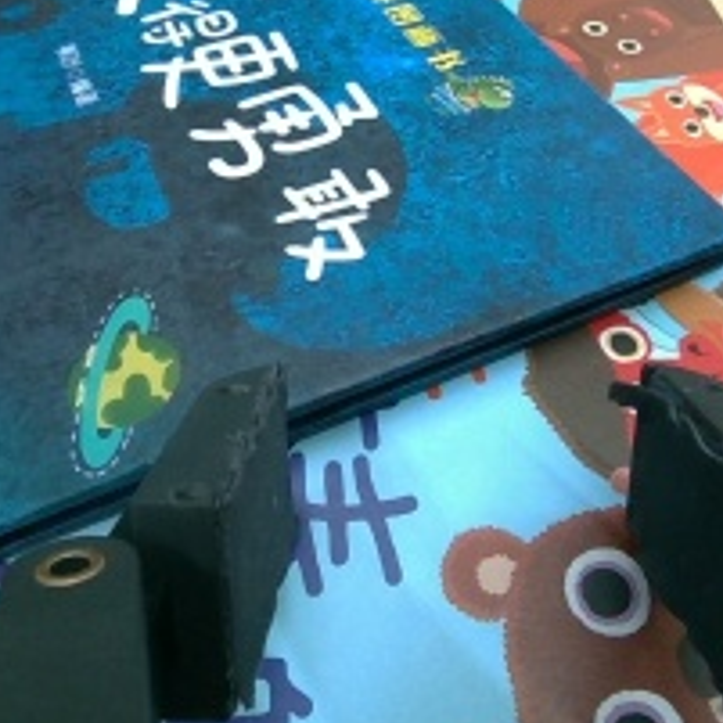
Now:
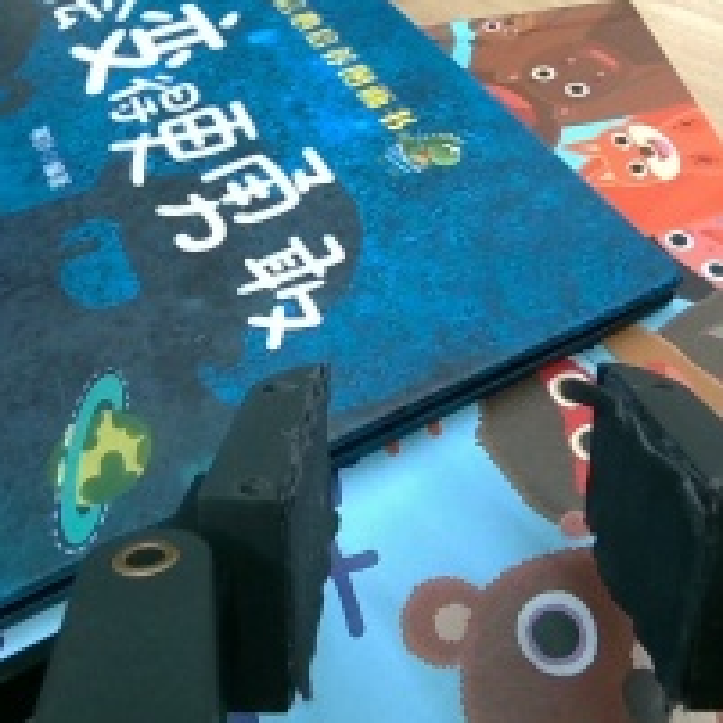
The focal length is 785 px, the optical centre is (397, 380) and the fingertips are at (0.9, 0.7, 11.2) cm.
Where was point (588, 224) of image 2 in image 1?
[645, 175]
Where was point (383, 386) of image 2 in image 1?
[429, 324]
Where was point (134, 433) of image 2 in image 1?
[162, 357]
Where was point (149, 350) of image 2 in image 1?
[179, 274]
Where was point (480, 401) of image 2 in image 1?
[527, 349]
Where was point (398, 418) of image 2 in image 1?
[441, 360]
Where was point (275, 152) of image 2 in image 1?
[316, 84]
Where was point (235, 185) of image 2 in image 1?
[274, 114]
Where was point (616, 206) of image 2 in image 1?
[674, 160]
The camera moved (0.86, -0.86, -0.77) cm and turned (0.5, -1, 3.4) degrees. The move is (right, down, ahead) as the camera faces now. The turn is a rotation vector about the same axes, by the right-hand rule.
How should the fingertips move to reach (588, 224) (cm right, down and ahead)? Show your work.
Same point in image 1: (645, 175)
Lens distortion: small
Without the rotation = (645, 175) rotated by (-0.5, 1, -3.4) degrees = (647, 166)
Parallax in x = 647 − 588 = 59 px
Pixels from centre = 647 − 397 = 250 px
Depth = (focal length × move right − pixels from centre × move ahead) / parallax = (785 × 0.86 − 250 × (-0.77)) / 59 = (675.1 − (-192.5)) / 59 = 867.6 / 59 = 14.7 cm
Right of the camera = (x − centre x) × depth / focal length = (588 − 397) × 14.7 / 785 = 3.6 cm
Down from the camera = (y − centre y) × depth / focal length = (224 − 380) × 14.7 / 785 = -2.9 cm
Offset = (right, down, depth) − fingertips = (3.6, -2.9, 14.7) − (0.9, 0.7, 11.2) = (2.7, -3.6, 3.5) cm
Between the fingers? no
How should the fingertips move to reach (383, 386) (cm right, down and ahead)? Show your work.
Same point in image 1: (429, 324)
Lens distortion: small
Without the rotation = (429, 324) rotated by (-0.5, 1, -3.4) degrees = (440, 329)
Parallax in x = 440 − 383 = 57 px
Pixels from centre = 440 − 397 = 43 px
Depth = (focal length × move right − pixels from centre × move ahead) / parallax = (785 × 0.86 − 43 × (-0.77)) / 57 = (675.1 − (-33.11)) / 57 = 708.21 / 57 = 12.4 cm
Right of the camera = (x − centre x) × depth / focal length = (383 − 397) × 12.4 / 785 = -0.2 cm
Down from the camera = (y − centre y) × depth / focal length = (386 − 380) × 12.4 / 785 = 0.1 cm
Offset = (right, down, depth) − fingertips = (-0.2, 0.1, 12.4) − (0.9, 0.7, 11.2) = (-1.1, -0.6, 1.2) cm
Between the fingers? maybe
